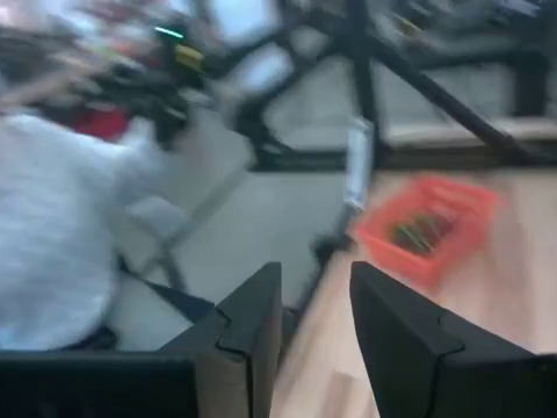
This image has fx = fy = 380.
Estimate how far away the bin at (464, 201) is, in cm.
50.8
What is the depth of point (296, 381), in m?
0.39
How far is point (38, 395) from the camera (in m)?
0.04
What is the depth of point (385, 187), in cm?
63.7
